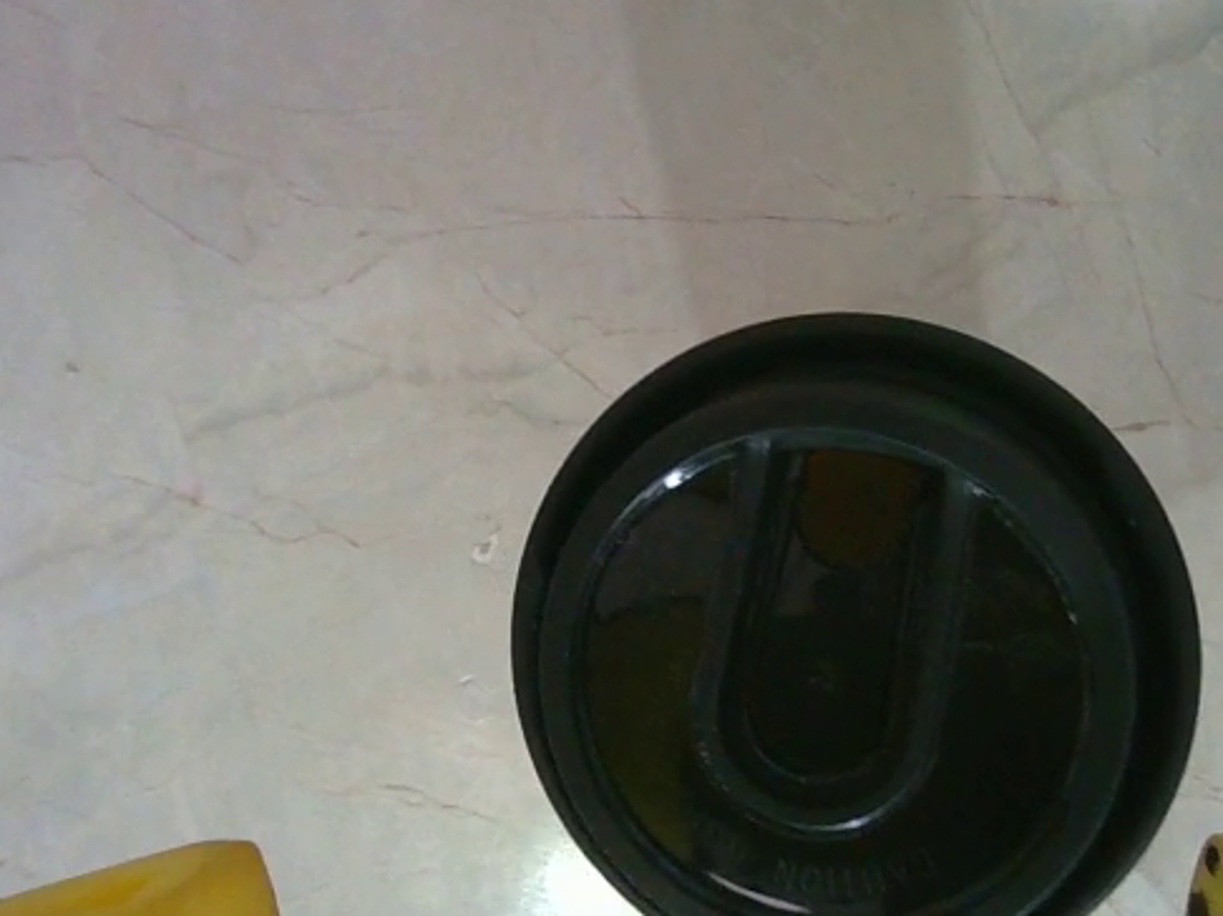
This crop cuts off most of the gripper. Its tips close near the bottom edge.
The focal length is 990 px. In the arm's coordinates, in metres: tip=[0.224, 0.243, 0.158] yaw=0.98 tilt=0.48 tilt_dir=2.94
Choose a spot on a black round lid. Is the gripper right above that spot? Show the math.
Black round lid: at (856, 647)
Where the gripper would land: (766, 815)
Offset right in the picture: about 0.010 m
Offset up in the picture: about 0.019 m
Picture right, in the arm's axes = (cos(yaw), sin(yaw)) = (cos(0.98), sin(0.98)) = (0.557, 0.830)
Picture up, in the arm's axes = (-sin(yaw), cos(yaw)) = (-0.830, 0.557)
Move = offset right * picture right + offset up * picture up = 0.010 * (0.557, 0.830) + 0.019 * (-0.830, 0.557) = (-0.010, 0.019) m
Target = tip + move = (0.224, 0.243) + (-0.010, 0.019) = (0.214, 0.262) m
Length of the move = sqrt((-0.010)^2 + 0.019^2) = 0.021 m
Lined up (within 0.02 m)? 0.021 >= 0.02, so no
